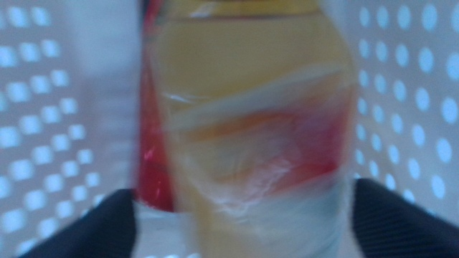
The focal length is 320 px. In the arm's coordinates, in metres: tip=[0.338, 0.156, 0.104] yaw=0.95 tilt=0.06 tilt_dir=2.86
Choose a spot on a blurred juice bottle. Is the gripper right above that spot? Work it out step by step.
Blurred juice bottle: pixel (250, 122)
Going straight down, the gripper lands at: (239, 119)
Error right in the image ≈ 0.009 m
Error up in the image ≈ -0.004 m
Image right, in the arm's axes = (cos(yaw), sin(yaw)) = (cos(0.95), sin(0.95)) = (0.582, 0.813)
Image up, in the arm's axes = (-sin(yaw), cos(yaw)) = (-0.813, 0.582)
Move = error right × image right + error up × image up = 0.009 × (0.582, 0.813) + (-0.004) × (-0.813, 0.582) = (0.008, 0.005) m
Target = tip + move = (0.338, 0.156) + (0.008, 0.005) = (0.346, 0.161) m
Distance to move = √(0.008² + 0.005²) = 0.009 m
Lined up (within 0.02 m)? 0.009 < 0.02, so yes
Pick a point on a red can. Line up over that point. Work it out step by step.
Red can: pixel (155, 158)
Going straight down, the gripper lands at: (239, 119)
Error right in the image ≈ -0.058 m
Error up in the image ≈ -0.023 m
Image right, in the arm's axes = (cos(yaw), sin(yaw)) = (cos(0.95), sin(0.95)) = (0.582, 0.813)
Image up, in the arm's axes = (-sin(yaw), cos(yaw)) = (-0.813, 0.582)
Move = error right × image right + error up × image up = -0.058 × (0.582, 0.813) + (-0.023) × (-0.813, 0.582) = (-0.015, -0.061) m
Target = tip + move = (0.338, 0.156) + (-0.015, -0.061) = (0.323, 0.095) m
Distance to move = √((-0.015)² + (-0.061)²) = 0.063 m
Lined up before the move (within 0.02 m)? 0.063 ≥ 0.02, so no
